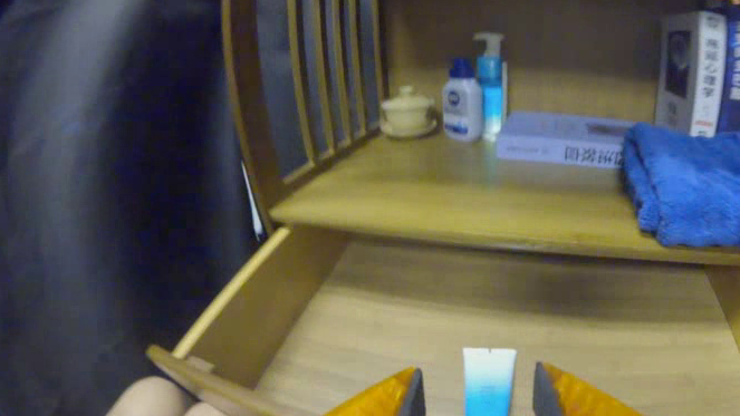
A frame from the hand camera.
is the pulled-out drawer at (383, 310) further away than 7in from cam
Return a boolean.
True
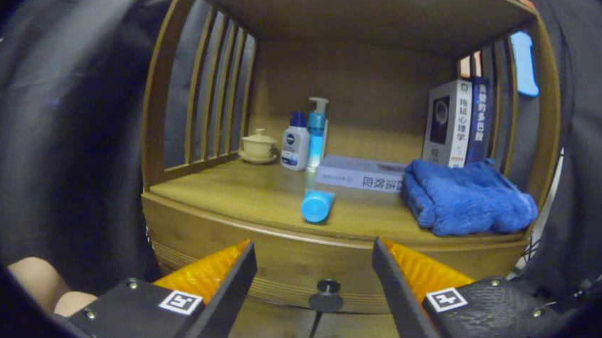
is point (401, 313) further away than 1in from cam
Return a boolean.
True
